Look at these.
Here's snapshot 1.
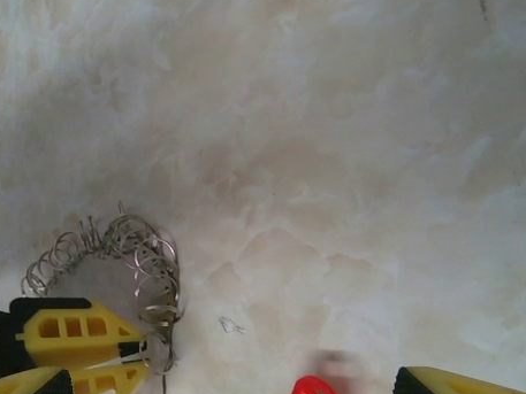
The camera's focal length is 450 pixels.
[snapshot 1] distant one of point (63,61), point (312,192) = point (63,61)
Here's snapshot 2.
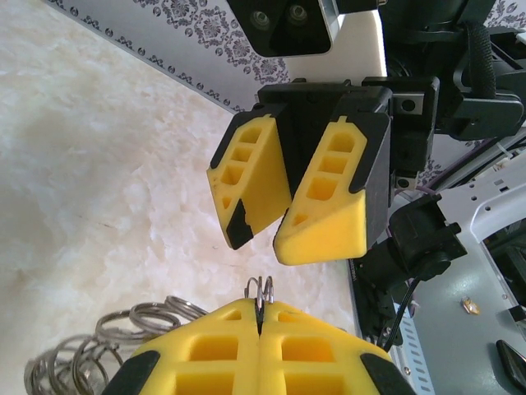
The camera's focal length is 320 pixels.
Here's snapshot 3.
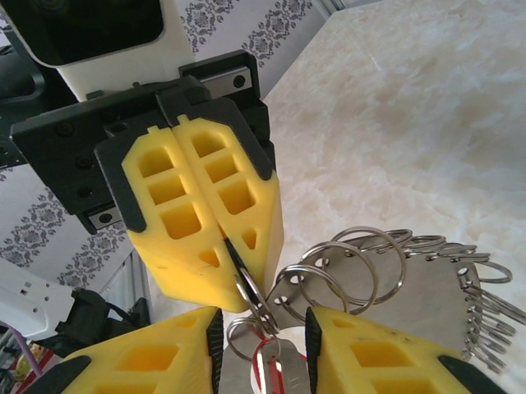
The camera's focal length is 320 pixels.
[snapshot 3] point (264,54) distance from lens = 0.748 m
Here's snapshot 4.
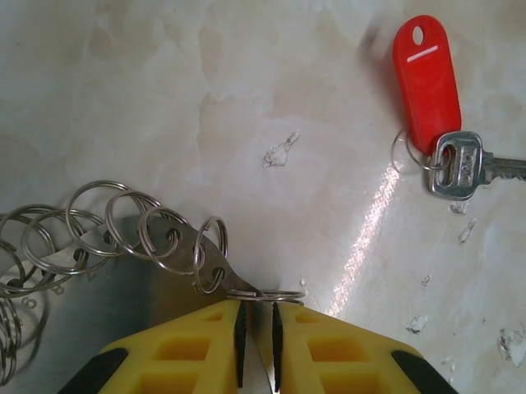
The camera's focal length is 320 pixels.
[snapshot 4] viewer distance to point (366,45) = 0.118 m
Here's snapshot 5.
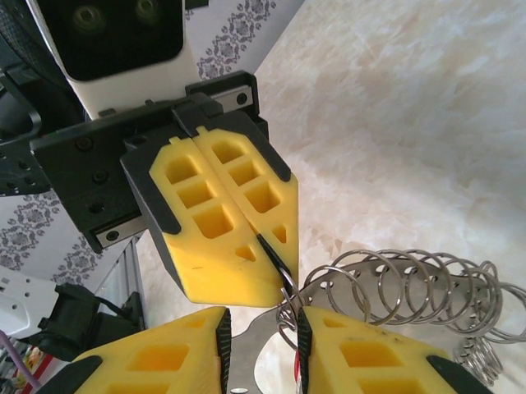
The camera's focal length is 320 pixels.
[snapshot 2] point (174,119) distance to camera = 0.463 m
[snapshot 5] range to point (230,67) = 0.739 m
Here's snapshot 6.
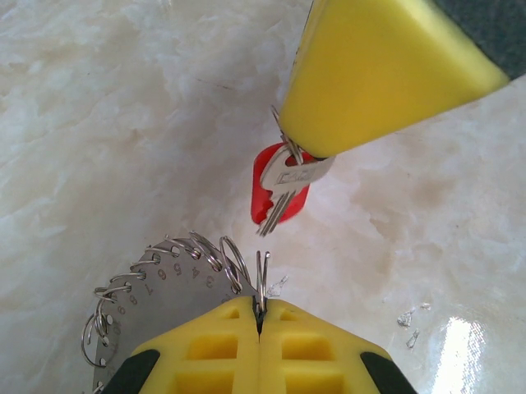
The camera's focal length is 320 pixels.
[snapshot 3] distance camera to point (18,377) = 0.819 m
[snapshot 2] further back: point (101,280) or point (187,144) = point (187,144)
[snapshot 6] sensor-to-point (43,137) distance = 0.246 m
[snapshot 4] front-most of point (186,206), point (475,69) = point (186,206)
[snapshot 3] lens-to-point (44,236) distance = 0.700 m
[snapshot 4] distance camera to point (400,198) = 0.117 m
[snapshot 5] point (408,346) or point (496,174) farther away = point (496,174)
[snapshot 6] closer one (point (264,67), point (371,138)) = point (371,138)
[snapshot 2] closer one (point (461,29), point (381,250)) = point (461,29)
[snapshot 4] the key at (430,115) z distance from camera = 0.113 m
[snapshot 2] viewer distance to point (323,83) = 0.167 m
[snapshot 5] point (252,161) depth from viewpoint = 0.118 m
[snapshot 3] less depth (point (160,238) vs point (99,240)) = point (160,238)
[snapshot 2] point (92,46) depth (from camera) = 0.458 m
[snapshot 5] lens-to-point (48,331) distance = 0.405 m
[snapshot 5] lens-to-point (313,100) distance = 0.470 m
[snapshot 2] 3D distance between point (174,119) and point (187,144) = 0.050 m
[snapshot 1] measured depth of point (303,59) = 0.197 m
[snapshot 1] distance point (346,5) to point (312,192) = 0.076 m
